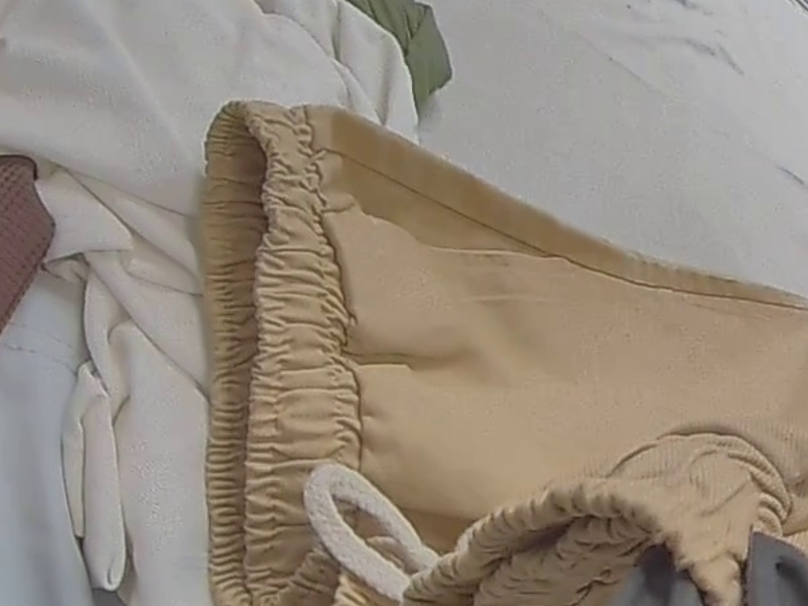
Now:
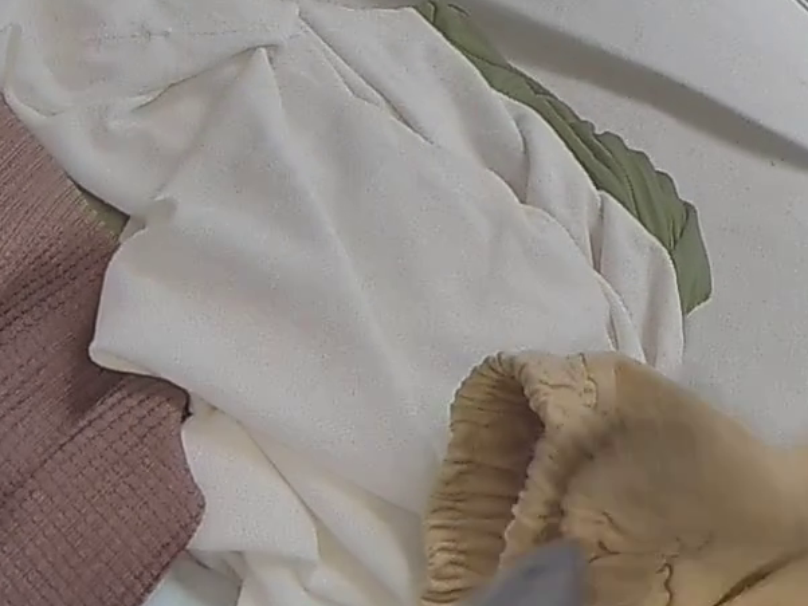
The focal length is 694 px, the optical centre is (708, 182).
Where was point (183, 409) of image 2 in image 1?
[32, 171]
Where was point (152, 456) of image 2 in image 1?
[19, 201]
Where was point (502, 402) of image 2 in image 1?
[238, 137]
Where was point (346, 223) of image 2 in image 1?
[129, 37]
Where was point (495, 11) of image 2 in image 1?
out of view
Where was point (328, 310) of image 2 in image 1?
[122, 92]
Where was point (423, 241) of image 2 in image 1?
[187, 44]
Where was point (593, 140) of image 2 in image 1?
out of view
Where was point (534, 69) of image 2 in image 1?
out of view
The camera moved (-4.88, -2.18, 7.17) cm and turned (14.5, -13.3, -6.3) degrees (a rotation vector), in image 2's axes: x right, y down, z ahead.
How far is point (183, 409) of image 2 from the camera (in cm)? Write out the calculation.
Same point in image 1: (32, 171)
Lens distortion: too large to triangulate
Depth ≈ 10.4 cm
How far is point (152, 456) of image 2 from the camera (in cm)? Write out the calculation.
Same point in image 1: (19, 201)
Lens distortion: too large to triangulate
Depth ≈ 9.4 cm
